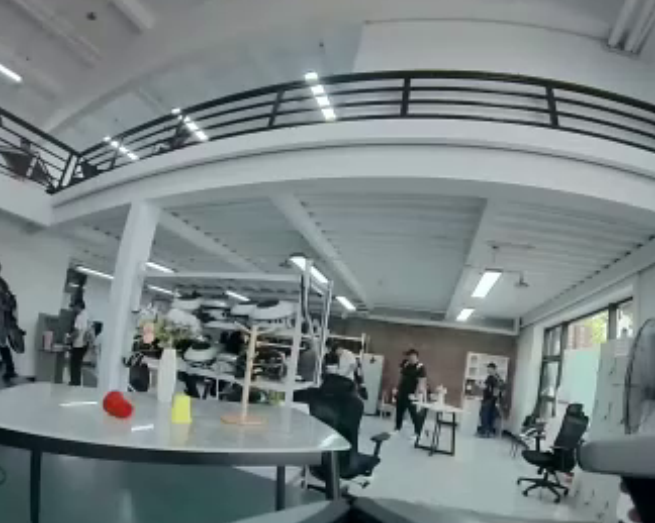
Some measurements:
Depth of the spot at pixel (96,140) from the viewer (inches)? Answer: 238.7 inches
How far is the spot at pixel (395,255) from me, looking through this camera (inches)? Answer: 175.2 inches
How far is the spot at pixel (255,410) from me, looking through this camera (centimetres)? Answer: 112.3 centimetres
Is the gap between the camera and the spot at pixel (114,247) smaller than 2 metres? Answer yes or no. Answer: no
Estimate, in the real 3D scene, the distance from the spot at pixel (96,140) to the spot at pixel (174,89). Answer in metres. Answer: 2.883 metres
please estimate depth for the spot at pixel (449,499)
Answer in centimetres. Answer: 221.6 centimetres
